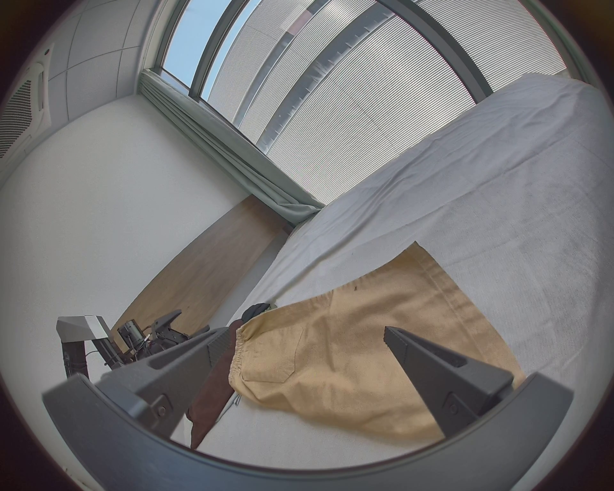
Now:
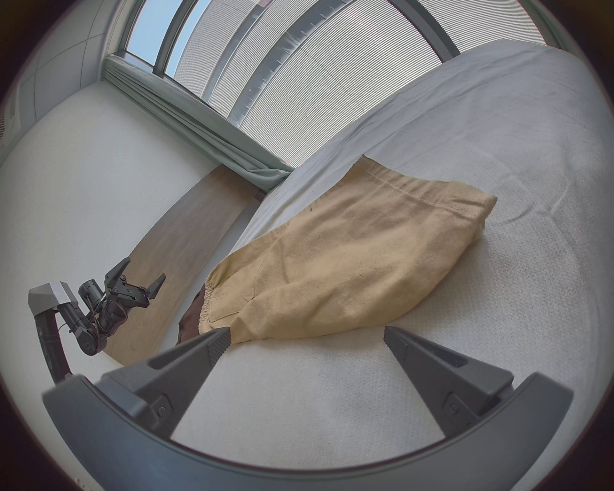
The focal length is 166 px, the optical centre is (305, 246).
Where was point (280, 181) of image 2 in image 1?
[310, 216]
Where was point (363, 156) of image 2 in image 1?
[414, 242]
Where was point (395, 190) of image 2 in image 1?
[450, 310]
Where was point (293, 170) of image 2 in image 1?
[323, 206]
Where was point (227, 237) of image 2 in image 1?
[253, 268]
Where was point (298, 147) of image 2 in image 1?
[327, 182]
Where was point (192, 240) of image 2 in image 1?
[218, 270]
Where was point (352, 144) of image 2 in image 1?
[392, 202]
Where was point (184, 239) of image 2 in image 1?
[211, 267]
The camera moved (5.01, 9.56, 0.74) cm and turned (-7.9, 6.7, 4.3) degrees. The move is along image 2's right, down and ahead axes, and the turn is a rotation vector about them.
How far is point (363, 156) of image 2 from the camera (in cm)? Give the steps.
Same point in image 1: (414, 242)
Lens distortion: too large to triangulate
Depth ≈ 24.4 cm
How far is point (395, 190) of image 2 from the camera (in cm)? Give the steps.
Same point in image 1: (450, 310)
Lens distortion: too large to triangulate
Depth ≈ 16.2 cm
